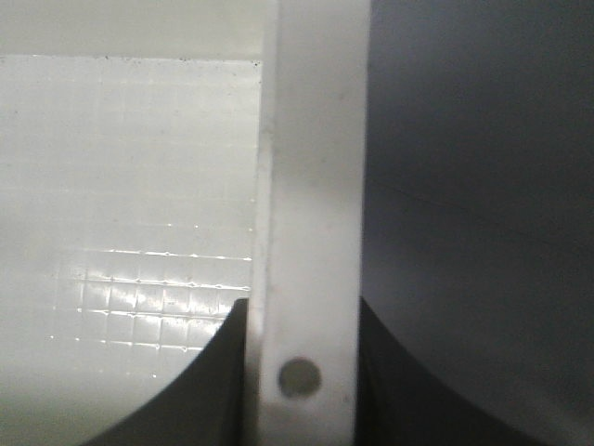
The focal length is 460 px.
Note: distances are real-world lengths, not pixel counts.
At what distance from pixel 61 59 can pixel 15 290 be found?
16.0 cm

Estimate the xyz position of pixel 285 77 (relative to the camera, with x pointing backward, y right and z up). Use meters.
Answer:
(-0.082, -0.002, 0.023)

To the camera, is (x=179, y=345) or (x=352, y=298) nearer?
(x=352, y=298)

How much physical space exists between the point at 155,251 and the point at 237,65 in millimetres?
130

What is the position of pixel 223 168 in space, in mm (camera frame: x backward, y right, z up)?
(-293, -47, 25)

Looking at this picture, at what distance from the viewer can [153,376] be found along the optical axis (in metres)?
0.287

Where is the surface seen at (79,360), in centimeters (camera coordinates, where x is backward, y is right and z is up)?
(-29.0, -13.6, -9.5)

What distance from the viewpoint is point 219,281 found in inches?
11.35

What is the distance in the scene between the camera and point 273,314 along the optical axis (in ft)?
0.244

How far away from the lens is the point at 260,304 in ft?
0.251

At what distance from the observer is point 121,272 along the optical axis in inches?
11.34

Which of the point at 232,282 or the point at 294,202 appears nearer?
the point at 294,202

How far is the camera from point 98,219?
29.5 cm

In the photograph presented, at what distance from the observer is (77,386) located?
0.962 ft

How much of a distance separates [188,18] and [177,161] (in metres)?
0.090

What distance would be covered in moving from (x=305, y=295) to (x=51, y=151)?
0.290 metres

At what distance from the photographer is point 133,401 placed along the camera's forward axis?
0.292 metres

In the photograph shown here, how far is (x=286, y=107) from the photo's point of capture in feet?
0.267

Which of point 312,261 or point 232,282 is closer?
point 312,261

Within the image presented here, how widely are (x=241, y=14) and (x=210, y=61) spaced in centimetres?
7.9

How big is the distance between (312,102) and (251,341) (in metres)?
0.044
